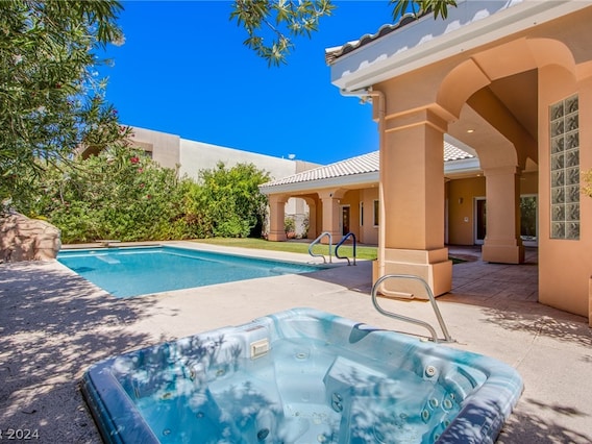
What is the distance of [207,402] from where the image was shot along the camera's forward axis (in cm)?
363

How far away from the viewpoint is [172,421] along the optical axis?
3.28 metres

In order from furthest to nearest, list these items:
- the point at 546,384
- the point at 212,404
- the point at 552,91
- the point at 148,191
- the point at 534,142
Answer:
the point at 148,191
the point at 534,142
the point at 552,91
the point at 212,404
the point at 546,384

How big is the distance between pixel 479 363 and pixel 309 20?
3.60 meters

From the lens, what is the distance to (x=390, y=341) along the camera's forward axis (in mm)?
4014

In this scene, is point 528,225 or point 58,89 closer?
point 58,89

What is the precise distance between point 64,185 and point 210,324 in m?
2.77

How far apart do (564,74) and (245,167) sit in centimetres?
2242

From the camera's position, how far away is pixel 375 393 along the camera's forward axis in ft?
12.5

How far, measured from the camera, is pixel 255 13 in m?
2.41

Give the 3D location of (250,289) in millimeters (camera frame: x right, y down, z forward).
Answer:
(-1018, 1521, 7297)

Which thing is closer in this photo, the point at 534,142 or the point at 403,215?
the point at 403,215

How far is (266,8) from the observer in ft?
7.94

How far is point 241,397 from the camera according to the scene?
3.79 meters

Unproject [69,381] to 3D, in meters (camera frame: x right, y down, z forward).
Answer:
(-2.17, 1.53, 3.16)

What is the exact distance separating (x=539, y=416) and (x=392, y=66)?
5.81 m

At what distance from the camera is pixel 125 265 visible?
14717 mm

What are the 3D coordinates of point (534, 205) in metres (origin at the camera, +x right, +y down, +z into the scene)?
(11.54, -0.78, 15.06)

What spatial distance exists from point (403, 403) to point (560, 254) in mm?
4049

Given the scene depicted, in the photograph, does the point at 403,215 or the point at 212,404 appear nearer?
the point at 212,404

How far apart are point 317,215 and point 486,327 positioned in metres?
22.4

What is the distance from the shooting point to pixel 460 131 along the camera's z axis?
9350 millimetres

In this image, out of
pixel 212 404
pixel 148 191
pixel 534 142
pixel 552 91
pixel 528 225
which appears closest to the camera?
pixel 212 404
